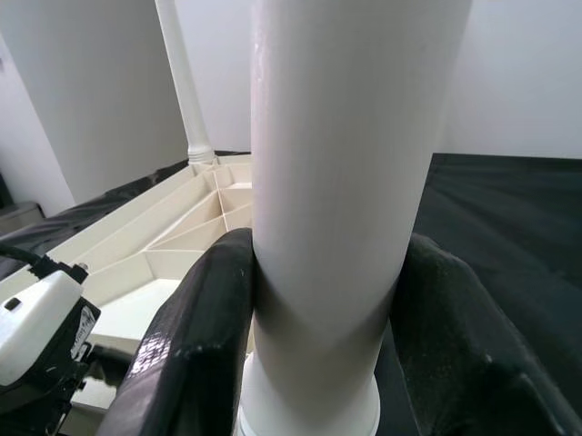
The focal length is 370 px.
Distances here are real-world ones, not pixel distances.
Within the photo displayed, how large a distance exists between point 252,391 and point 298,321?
0.03 metres

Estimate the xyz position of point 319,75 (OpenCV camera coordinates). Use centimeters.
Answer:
(0.5, -2.2, 5.8)

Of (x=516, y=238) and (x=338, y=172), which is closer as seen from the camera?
(x=338, y=172)

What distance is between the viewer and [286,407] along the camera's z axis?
3.42 inches

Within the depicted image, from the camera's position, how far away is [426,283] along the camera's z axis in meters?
0.07

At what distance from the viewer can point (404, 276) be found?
0.256 ft

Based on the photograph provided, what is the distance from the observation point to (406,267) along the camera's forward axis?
0.08 meters

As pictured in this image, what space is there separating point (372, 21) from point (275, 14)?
1.6 cm

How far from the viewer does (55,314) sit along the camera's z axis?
0.17 metres

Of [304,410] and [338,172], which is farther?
[304,410]

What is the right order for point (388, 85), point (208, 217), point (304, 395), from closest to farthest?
point (388, 85) < point (304, 395) < point (208, 217)

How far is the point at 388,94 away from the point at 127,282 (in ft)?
1.12

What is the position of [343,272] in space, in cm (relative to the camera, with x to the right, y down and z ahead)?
(1.0, 1.2, 6.8)

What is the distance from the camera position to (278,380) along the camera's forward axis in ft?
0.28

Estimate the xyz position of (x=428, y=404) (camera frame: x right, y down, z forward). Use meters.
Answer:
(0.025, 0.035, 0.065)

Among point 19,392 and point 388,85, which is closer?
point 388,85

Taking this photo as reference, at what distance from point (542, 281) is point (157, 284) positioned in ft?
1.09

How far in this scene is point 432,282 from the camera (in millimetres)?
67

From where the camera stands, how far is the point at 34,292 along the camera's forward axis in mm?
168

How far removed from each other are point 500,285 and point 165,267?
0.970 ft

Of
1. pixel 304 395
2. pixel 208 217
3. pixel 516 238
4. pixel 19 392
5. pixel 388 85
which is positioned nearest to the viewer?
pixel 388 85

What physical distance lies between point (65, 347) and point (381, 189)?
0.18 m

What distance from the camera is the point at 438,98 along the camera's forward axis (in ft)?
0.20
